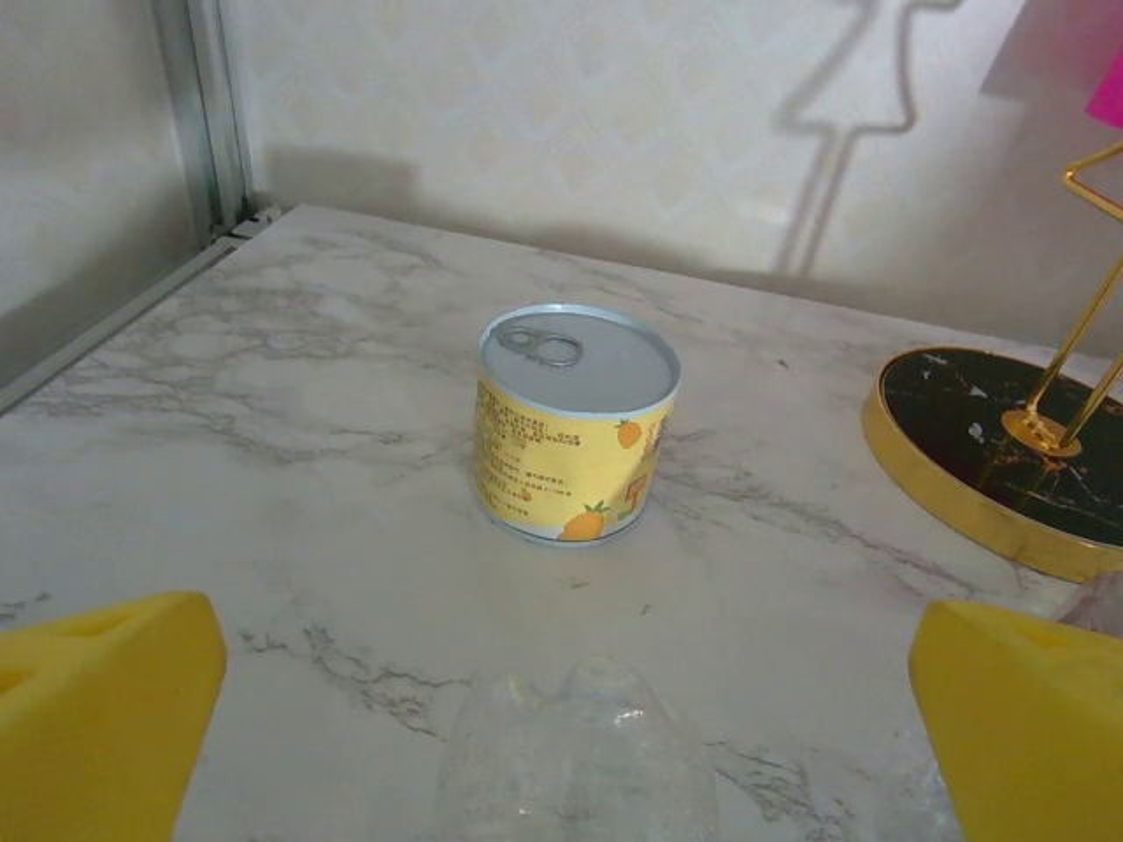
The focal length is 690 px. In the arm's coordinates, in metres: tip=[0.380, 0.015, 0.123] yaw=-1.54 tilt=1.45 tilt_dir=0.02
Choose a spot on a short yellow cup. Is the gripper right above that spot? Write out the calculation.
Short yellow cup: pixel (574, 425)
Where the gripper would land: below the image
Gap right in the image ≈ 0.009 m
Gap up in the image ≈ 0.123 m
Image right, in the arm's axes = (cos(yaw), sin(yaw)) = (cos(-1.54), sin(-1.54)) = (0.031, -1.000)
Image up, in the arm's axes = (-sin(yaw), cos(yaw)) = (1.000, 0.031)
Move = gap right × image right + gap up × image up = 0.009 × (0.031, -1.000) + 0.123 × (1.000, 0.031) = (0.123, -0.005) m
Goal = tip + move = (0.380, 0.015) + (0.123, -0.005) = (0.503, 0.010) m
Distance to move = √(0.123² + (-0.005)²) = 0.123 m
Lined up (within 0.02 m)? 0.123 ≥ 0.02, so no
